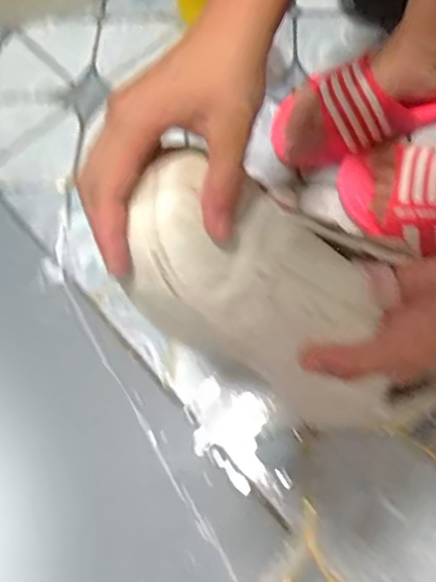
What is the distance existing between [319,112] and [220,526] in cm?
34.2

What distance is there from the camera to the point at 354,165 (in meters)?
0.48

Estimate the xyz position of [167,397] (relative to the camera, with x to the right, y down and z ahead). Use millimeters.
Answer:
(-36, 77, 469)

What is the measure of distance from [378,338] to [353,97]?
259mm

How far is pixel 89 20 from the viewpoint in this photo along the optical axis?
1.911 feet

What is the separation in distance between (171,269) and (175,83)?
9.0 cm

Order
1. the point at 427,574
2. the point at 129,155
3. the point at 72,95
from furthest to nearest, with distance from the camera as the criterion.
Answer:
1. the point at 72,95
2. the point at 427,574
3. the point at 129,155

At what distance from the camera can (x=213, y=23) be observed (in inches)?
9.89

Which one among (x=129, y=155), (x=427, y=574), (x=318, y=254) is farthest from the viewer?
(x=427, y=574)

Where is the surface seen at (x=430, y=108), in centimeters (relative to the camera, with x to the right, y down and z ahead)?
(20.3, -17.5, 48.7)

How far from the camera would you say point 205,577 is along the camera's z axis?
0.43 metres

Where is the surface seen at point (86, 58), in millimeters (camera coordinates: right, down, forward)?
(-138, -247, 568)

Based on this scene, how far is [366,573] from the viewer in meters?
0.41

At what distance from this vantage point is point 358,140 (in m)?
0.47

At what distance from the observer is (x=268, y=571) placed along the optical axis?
16.79 inches

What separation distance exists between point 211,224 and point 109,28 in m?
0.42

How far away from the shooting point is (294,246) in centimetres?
30.1

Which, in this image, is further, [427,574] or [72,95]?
[72,95]

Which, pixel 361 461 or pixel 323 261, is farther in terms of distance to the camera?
pixel 361 461

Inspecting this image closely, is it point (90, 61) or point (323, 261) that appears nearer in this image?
point (323, 261)

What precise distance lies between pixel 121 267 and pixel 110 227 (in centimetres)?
2.1

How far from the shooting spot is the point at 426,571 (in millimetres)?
405

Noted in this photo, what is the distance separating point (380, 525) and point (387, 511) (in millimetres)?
10
